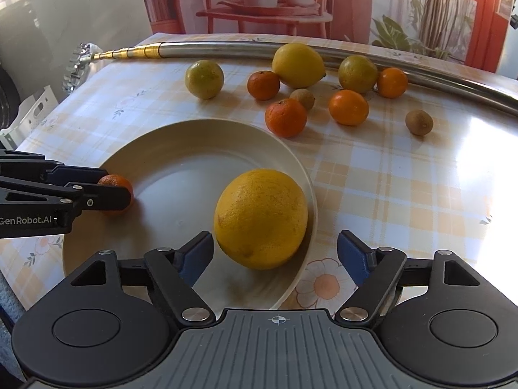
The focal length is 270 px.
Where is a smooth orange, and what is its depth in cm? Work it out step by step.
Location: (346, 106)
Endpoints: (329, 100), (367, 115)
Apparent size = √((367 − 329)² + (115 − 100)²) = 41 px
Physical size ≈ 4.1 cm
Depth = focal length × physical size ÷ apparent size = 270 × 4.1 ÷ 41 = 27.0 cm
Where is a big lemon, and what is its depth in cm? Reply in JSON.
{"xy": [261, 215], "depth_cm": 14.0}
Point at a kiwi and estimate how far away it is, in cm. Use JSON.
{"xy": [418, 121], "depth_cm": 24.0}
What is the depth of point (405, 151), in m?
0.240
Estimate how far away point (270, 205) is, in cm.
14.3
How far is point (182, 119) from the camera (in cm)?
29.6
